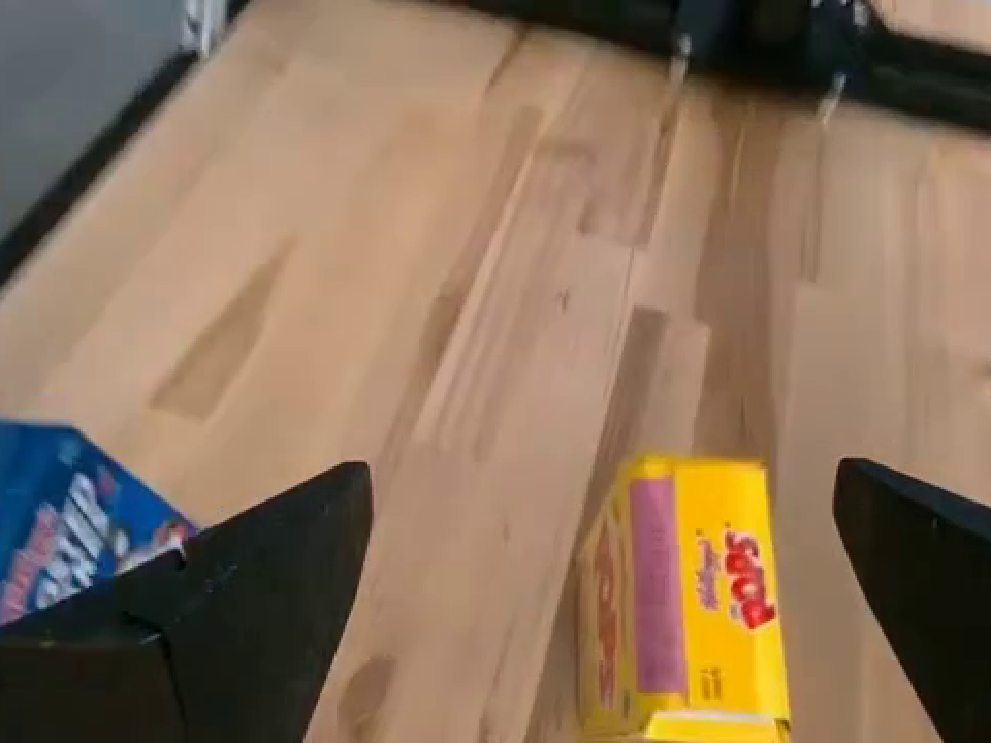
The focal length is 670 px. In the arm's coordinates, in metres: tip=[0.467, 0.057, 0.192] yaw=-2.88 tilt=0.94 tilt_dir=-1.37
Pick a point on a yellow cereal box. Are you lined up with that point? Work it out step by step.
Yellow cereal box: pixel (684, 673)
Where the gripper would land if lowered vertically: (532, 676)
Error right in the picture ~ 0.028 m
Error up in the picture ~ -0.018 m
Picture right, in the arm's axes = (cos(yaw), sin(yaw)) = (cos(-2.88), sin(-2.88)) = (-0.966, -0.259)
Picture up, in the arm's axes = (-sin(yaw), cos(yaw)) = (0.259, -0.966)
Move = error right * picture right + error up * picture up = 0.028 * (-0.966, -0.259) + (-0.018) * (0.259, -0.966) = (-0.032, 0.010) m
Target = tip + move = (0.467, 0.057) + (-0.032, 0.010) = (0.435, 0.067) m
Length of the move = sqrt((-0.032)**2 + 0.010**2) = 0.034 m
Lined up (within 0.02 m)? 0.034 >= 0.02, so no
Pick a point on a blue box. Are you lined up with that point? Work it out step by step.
Blue box: pixel (19, 519)
Where the gripper would land if lowered vertically: (532, 676)
Error right in the picture ~ -0.143 m
Error up in the picture ~ 0.018 m
Picture right, in the arm's axes = (cos(yaw), sin(yaw)) = (cos(-2.88), sin(-2.88)) = (-0.966, -0.259)
Picture up, in the arm's axes = (-sin(yaw), cos(yaw)) = (0.259, -0.966)
Move = error right * picture right + error up * picture up = -0.143 * (-0.966, -0.259) + 0.018 * (0.259, -0.966) = (0.143, 0.020) m
Target = tip + move = (0.467, 0.057) + (0.143, 0.020) = (0.610, 0.077) m
Length of the move = sqrt(0.143**2 + 0.020**2) = 0.144 m
Lined up (within 0.02 m)? 0.144 >= 0.02, so no
